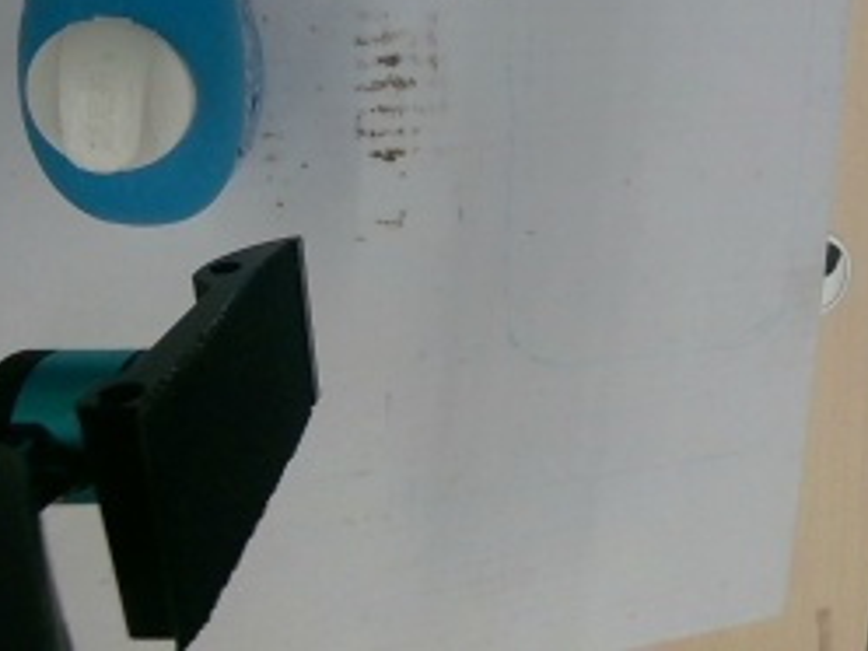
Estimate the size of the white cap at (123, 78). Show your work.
Actual span ≈ 3.1 cm
Endpoints: (56, 147), (162, 40)
Apparent span = √((162 - 56)² + (147 - 40)²) = 151 px
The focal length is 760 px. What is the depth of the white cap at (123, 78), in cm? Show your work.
Depth = focal length × actual span / apparent span = 760 × 3.1 / 151 = 15.6 cm
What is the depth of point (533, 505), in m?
0.439
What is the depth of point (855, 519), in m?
0.547
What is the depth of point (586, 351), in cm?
42.9
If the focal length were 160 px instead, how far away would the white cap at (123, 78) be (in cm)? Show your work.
Depth = focal length × actual span / apparent span = 160 × 3.1 / 151 = 3.3 cm
